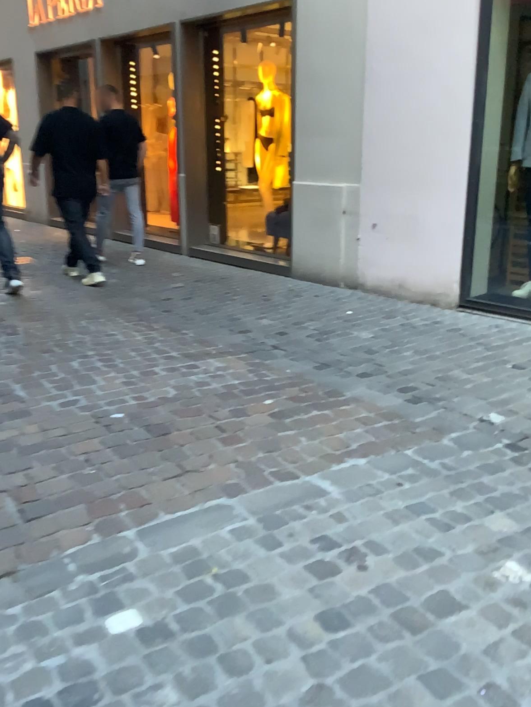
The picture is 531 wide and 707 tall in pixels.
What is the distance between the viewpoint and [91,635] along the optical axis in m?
1.83

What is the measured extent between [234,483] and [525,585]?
1039mm

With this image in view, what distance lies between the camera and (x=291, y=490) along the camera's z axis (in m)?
2.55

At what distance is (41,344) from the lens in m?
4.37

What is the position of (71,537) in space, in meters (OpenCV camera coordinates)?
(-0.60, 0.57, 2.27)

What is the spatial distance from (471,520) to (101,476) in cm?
131

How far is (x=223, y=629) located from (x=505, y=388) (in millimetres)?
2275

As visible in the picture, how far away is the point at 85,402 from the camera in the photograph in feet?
11.1

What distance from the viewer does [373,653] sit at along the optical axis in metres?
1.75

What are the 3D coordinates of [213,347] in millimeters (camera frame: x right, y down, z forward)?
(-308, -33, 4298)

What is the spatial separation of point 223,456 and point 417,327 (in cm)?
235

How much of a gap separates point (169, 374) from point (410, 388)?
1247mm

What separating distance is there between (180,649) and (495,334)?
11.2ft

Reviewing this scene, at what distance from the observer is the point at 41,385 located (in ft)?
11.9

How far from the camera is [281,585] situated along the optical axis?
2.02m

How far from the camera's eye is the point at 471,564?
2.11m

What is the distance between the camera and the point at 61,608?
1.94m

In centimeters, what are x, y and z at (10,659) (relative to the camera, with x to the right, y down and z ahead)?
(-61, 73, 176)
